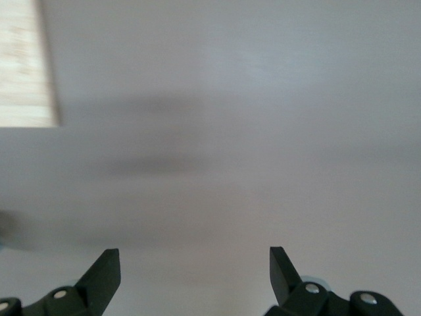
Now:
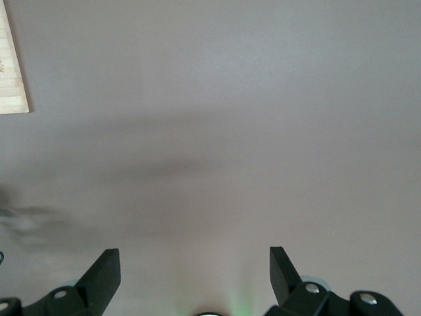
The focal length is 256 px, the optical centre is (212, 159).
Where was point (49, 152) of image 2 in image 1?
[77, 176]
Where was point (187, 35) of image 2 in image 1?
[272, 42]
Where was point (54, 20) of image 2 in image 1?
[100, 11]
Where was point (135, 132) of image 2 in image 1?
[190, 159]
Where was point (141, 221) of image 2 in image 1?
[185, 264]
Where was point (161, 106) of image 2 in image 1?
[227, 130]
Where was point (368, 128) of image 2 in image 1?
out of view
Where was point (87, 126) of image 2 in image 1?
[129, 148]
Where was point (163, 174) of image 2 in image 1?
[219, 212]
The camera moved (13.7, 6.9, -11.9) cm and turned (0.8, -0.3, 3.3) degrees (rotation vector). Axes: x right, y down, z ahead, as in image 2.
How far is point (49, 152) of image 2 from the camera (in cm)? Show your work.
In image 1: (77, 176)
Lens distortion: small
Corrected for the turn = (77, 176) rotated by (-0.8, 0.3, -3.3) degrees = (80, 187)
Parallax in y = 187 - 152 = 35 px
Pixels from centre = 187 - 159 = 28 px
Depth = (focal length * move down - pixels from centre * move ahead) / parallax = (256 * 6.9 - 28 * (-11.9)) / 35 = (1766.4 - (-333.2)) / 35 = 2099.6 / 35 = 60.0 cm
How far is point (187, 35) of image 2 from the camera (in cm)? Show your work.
In image 1: (272, 42)
Lens distortion: small
Corrected for the turn = (272, 42) rotated by (-0.8, 0.3, -3.3) degrees = (266, 43)
Parallax in x = 266 - 187 = 79 px
Pixels from centre = 266 - 212 = 54 px
Depth = (focal length * move right - pixels from centre * move ahead) / parallax = (256 * 13.7 - 54 * (-11.9)) / 79 = (3507.2 - (-642.6)) / 79 = 4149.8 / 79 = 52.5 cm
